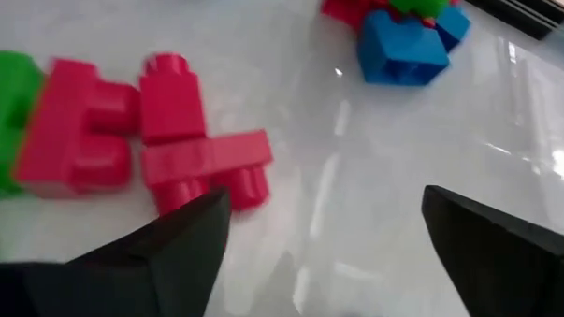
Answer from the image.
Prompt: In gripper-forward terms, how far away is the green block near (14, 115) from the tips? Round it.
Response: 4 centimeters.

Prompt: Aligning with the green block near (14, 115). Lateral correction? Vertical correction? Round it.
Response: Left: 14 centimeters, then up: 2 centimeters.

